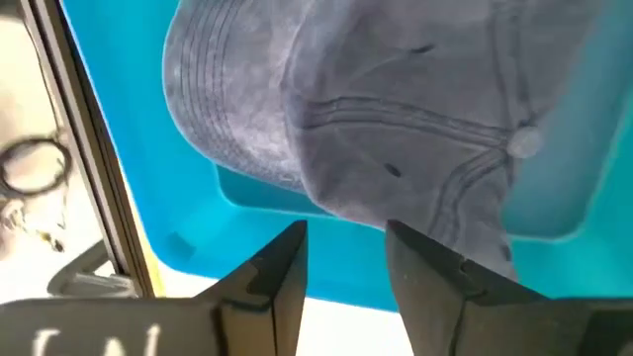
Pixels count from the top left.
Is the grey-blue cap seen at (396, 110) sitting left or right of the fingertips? right
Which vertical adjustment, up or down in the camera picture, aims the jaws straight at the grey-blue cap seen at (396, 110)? up
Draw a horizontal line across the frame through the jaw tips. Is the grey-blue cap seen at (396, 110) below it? no
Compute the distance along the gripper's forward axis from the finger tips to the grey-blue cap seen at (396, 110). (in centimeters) 6.0
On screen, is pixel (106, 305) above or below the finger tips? below
